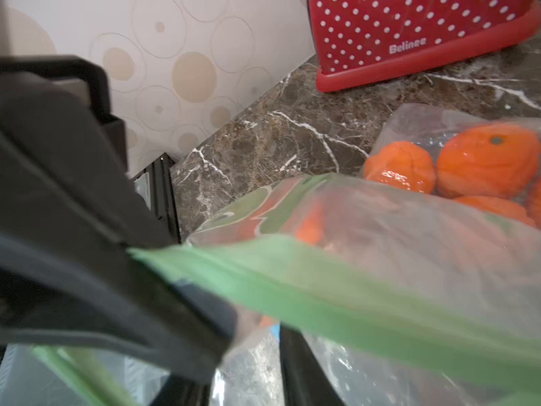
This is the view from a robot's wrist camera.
With the gripper as reference, the orange at (487,162) sits to the right.
Measured along the approach axis, the fingertips are short of the orange at (487,162) by 13.2 cm.
For the fingers to point right at the orange at (487,162), the wrist-cam view says move up.
